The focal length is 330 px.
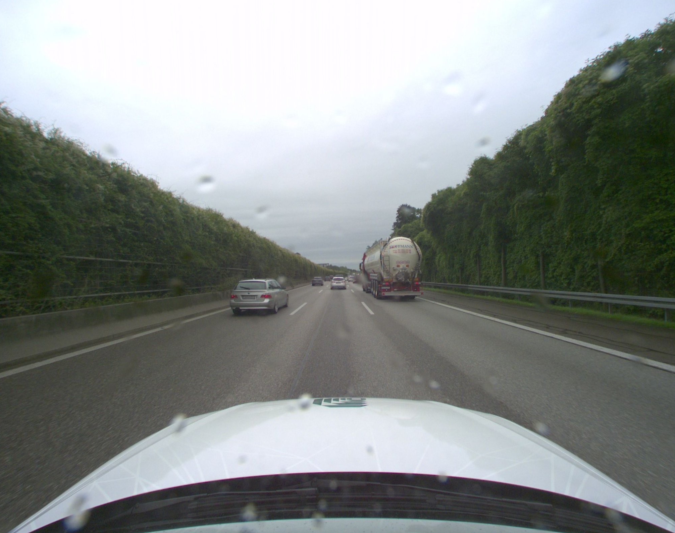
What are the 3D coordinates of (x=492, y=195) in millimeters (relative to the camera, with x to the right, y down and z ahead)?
(9376, -4239, 19893)

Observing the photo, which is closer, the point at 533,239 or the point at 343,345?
the point at 343,345

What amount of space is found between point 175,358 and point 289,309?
8925mm

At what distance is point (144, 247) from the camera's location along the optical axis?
36.4 ft

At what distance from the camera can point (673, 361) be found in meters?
5.53

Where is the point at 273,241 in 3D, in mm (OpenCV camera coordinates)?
(-6488, -2428, 32838)

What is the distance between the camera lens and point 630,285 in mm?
13227

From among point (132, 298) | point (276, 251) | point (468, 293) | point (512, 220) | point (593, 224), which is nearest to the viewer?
point (132, 298)

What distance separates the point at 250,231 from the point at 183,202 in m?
11.2

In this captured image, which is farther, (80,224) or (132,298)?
(132,298)

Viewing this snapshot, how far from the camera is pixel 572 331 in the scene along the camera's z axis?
8582 millimetres

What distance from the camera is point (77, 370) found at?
5250mm

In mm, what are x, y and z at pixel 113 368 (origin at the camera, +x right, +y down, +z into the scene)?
(-3844, 1734, 5502)

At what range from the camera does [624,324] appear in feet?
30.6

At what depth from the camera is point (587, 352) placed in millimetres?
6142

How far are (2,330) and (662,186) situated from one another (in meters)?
17.6

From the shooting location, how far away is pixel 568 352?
20.2 feet

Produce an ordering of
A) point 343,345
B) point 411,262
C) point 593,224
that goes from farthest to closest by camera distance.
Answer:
point 411,262 → point 593,224 → point 343,345

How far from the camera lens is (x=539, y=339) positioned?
7.54 meters

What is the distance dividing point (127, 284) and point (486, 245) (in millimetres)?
23620

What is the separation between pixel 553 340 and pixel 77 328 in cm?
1089

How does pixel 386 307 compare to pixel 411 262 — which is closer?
pixel 386 307

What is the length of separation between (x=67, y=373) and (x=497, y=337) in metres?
8.56
